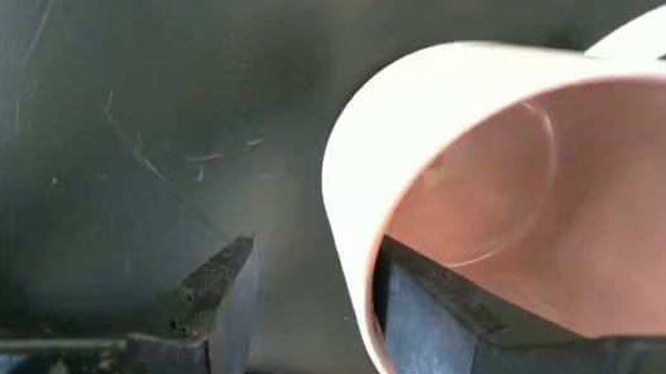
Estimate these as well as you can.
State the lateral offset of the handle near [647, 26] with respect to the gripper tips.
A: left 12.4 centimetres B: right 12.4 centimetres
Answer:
B: right 12.4 centimetres
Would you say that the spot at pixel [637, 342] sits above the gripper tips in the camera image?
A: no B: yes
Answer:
A: no
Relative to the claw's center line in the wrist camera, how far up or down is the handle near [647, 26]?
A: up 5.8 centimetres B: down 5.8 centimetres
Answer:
A: up 5.8 centimetres
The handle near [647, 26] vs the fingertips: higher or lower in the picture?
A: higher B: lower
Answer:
A: higher
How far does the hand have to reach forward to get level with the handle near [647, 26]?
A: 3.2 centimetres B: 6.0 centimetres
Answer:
B: 6.0 centimetres
